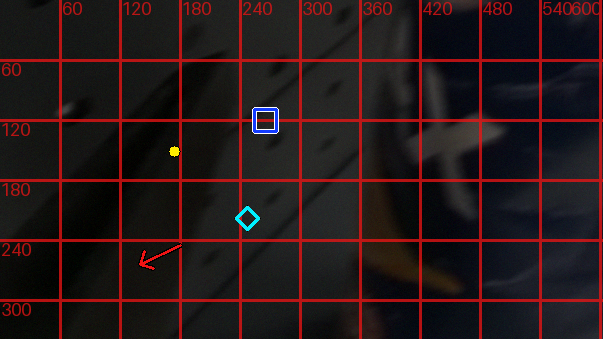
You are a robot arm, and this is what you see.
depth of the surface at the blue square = 17.5cm
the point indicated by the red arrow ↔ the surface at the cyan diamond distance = 9.9cm
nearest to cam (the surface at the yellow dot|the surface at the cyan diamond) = The surface at the yellow dot
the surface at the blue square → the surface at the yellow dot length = 7.3cm
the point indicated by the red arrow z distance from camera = 9.6cm
